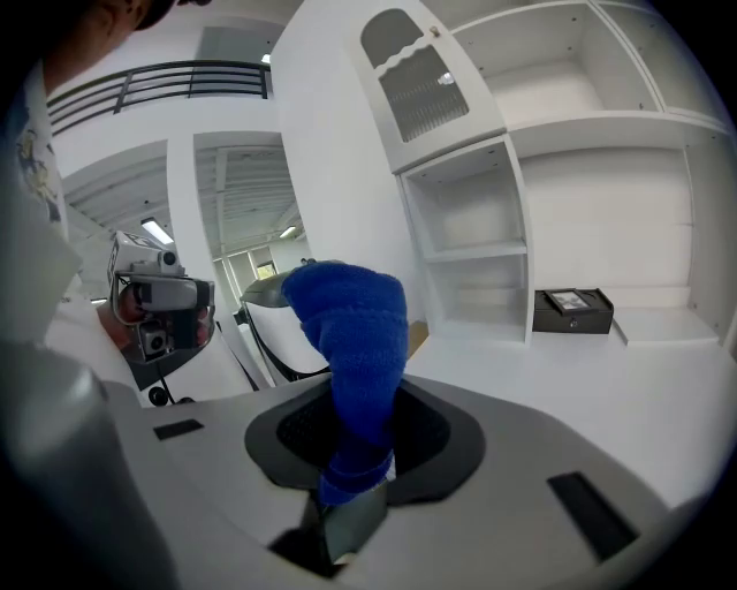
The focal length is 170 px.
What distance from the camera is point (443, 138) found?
0.295 metres

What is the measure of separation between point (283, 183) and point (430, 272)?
3095 mm

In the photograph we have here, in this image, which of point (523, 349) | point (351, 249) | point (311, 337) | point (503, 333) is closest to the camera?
point (311, 337)

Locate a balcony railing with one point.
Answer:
(162, 84)

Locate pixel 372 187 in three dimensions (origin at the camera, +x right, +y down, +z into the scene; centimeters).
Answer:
(2.5, -51.0, 78.2)

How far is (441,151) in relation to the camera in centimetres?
31.6

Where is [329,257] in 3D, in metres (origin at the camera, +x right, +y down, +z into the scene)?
(-0.278, -0.247, 1.258)

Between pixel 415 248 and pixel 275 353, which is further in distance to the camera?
pixel 275 353

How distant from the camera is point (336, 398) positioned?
78 millimetres

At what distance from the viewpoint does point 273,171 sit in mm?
2029

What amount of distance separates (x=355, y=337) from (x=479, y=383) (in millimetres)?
385

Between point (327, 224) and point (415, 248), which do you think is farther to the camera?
point (327, 224)

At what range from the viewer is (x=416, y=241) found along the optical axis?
46.1 centimetres

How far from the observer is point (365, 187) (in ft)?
2.657

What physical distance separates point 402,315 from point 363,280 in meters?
0.028

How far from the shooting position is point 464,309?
1.967 ft

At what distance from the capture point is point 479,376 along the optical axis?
32.8 cm

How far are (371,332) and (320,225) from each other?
1.284 meters
